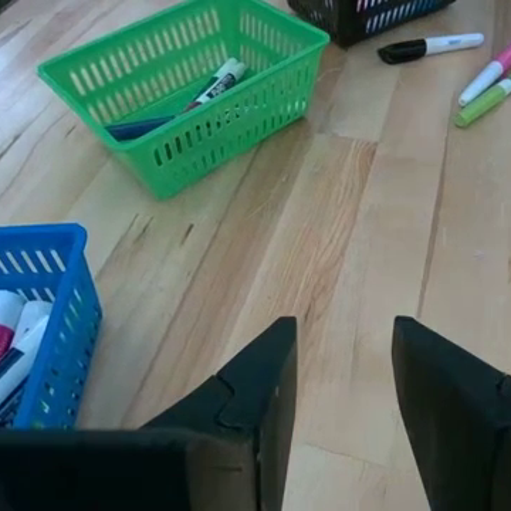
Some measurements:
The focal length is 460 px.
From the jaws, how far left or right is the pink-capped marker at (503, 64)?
13.5cm to the right
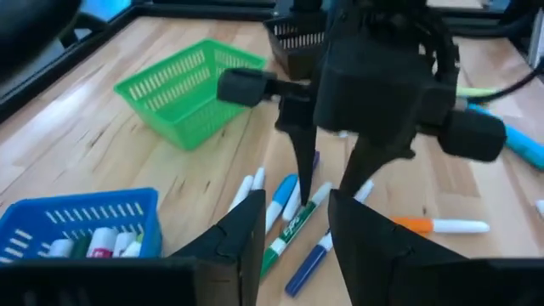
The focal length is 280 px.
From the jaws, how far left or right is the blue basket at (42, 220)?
19.6cm to the left
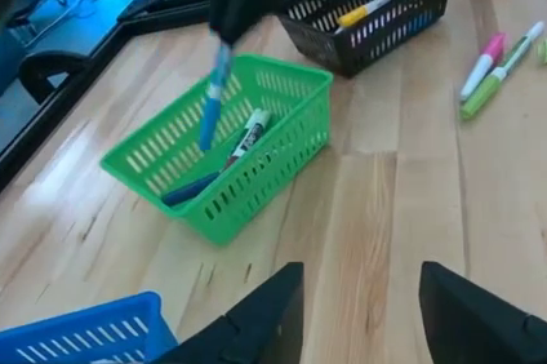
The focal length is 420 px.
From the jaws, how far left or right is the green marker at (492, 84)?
11.7cm to the right
